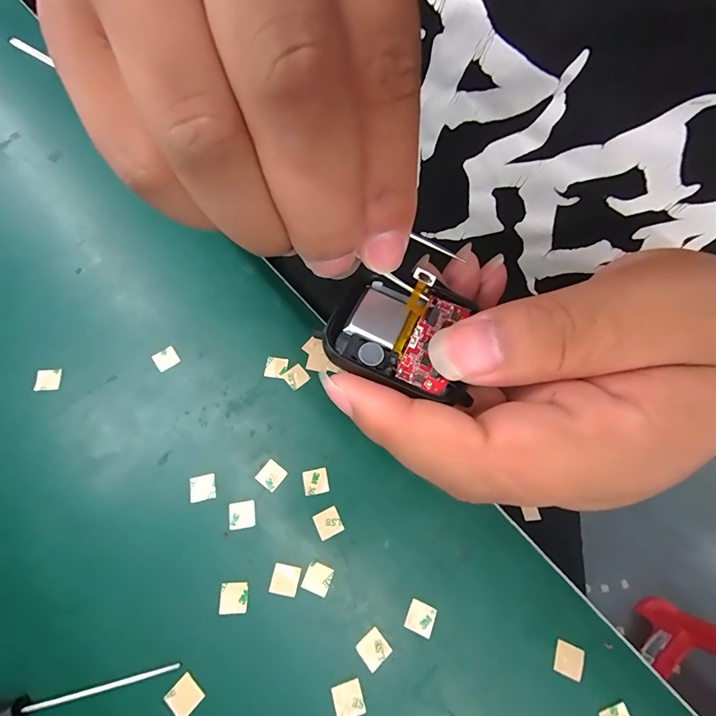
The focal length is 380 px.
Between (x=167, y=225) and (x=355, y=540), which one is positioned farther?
(x=167, y=225)

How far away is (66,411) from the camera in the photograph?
26.0 cm

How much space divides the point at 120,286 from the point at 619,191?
0.329 metres

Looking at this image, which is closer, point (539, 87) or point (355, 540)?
point (539, 87)

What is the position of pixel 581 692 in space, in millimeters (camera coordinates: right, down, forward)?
(124, 185, 211)

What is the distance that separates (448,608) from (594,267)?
0.202 meters

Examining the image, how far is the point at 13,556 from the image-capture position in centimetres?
22.7

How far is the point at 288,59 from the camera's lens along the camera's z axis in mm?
66

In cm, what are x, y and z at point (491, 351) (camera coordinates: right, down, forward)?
(3.4, -0.2, 9.8)

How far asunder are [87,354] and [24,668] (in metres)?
0.182

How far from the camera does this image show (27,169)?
341 millimetres

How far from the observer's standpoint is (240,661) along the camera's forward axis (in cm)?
20.7

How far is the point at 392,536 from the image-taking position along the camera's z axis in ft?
0.774

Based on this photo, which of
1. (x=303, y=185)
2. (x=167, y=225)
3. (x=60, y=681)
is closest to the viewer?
(x=303, y=185)

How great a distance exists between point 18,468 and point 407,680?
26.9 cm

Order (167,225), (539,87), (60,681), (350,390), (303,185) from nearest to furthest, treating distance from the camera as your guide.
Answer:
1. (303,185)
2. (350,390)
3. (539,87)
4. (60,681)
5. (167,225)

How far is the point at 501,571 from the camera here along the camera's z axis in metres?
0.230

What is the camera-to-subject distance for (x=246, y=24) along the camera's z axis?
65mm

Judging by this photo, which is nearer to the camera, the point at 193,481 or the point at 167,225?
the point at 193,481

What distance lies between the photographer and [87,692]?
19.6cm

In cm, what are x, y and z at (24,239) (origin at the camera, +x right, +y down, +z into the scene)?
(-27.3, -9.7, 31.2)

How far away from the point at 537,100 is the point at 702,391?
0.119 metres

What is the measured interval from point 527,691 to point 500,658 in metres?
0.019
